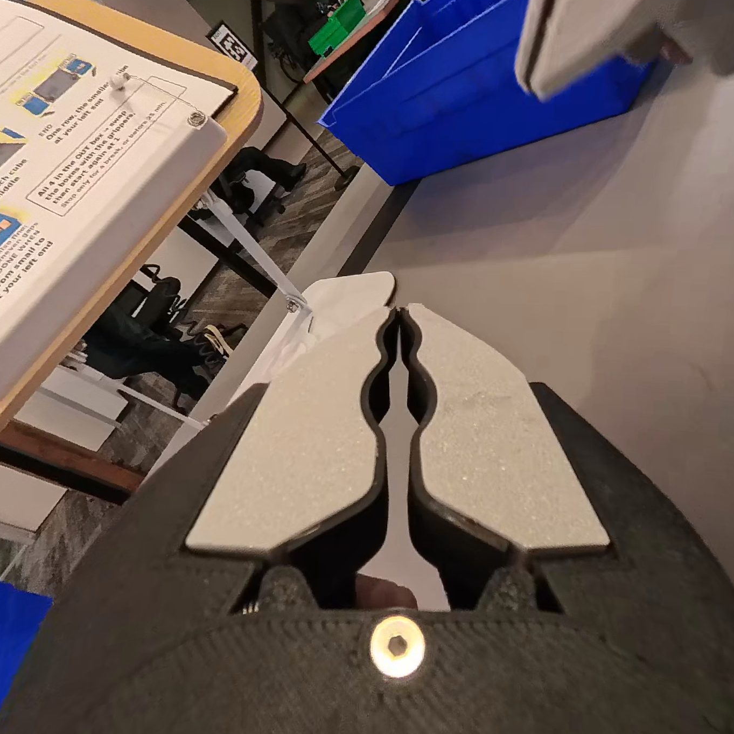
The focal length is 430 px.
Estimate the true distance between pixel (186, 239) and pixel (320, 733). 188 inches
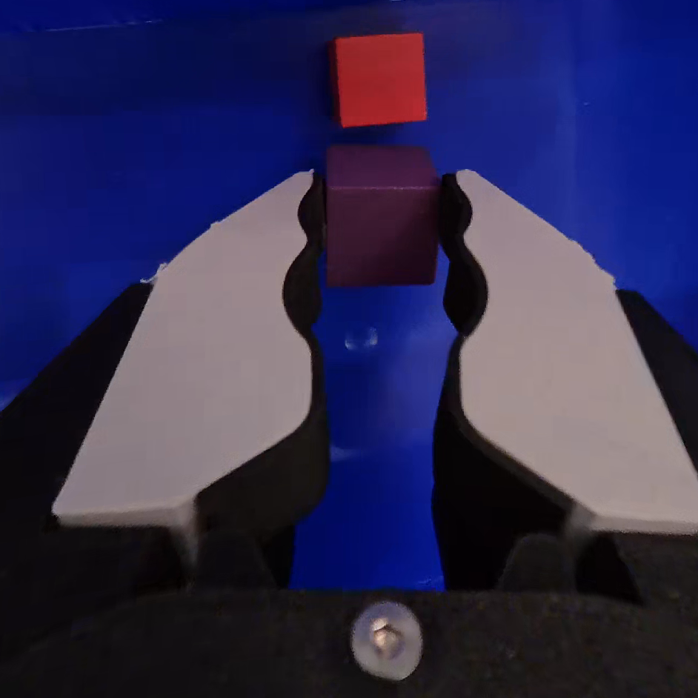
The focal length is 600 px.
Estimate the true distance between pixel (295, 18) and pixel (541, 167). 3 inches
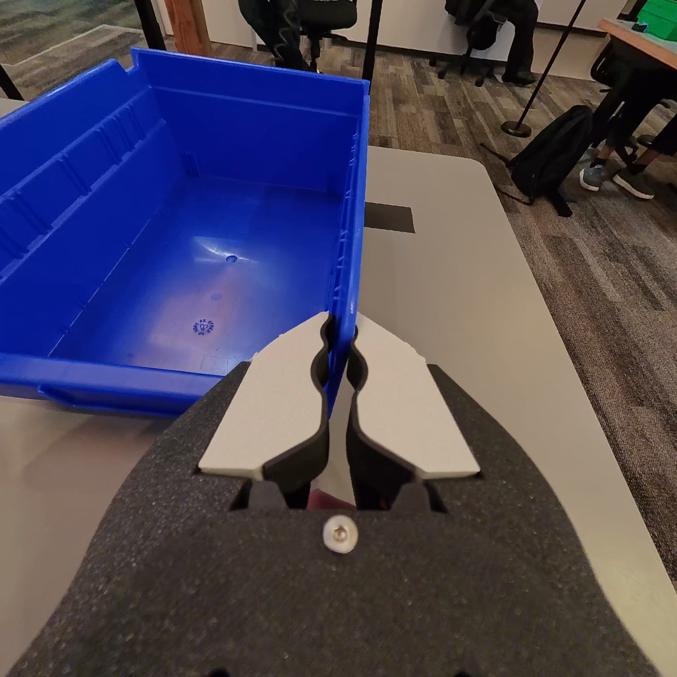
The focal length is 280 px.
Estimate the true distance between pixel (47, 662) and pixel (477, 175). 20 inches
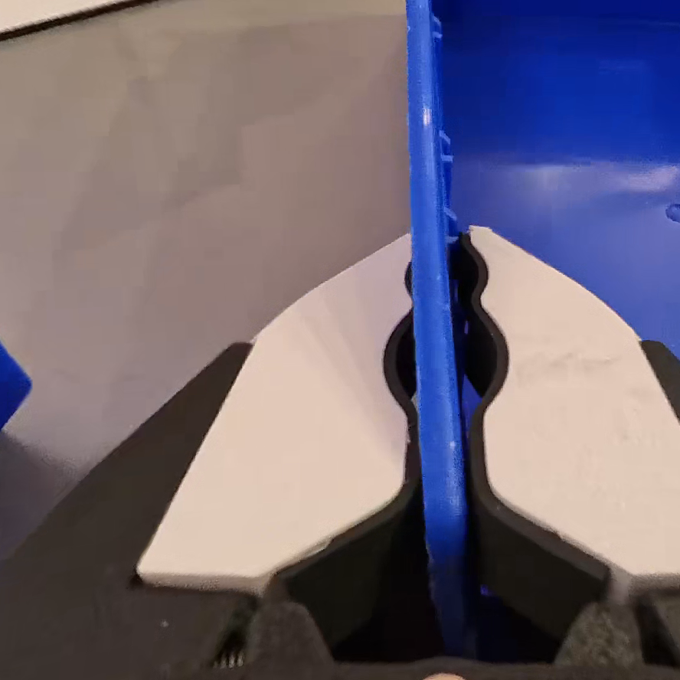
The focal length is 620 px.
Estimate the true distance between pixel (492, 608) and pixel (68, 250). 7 inches
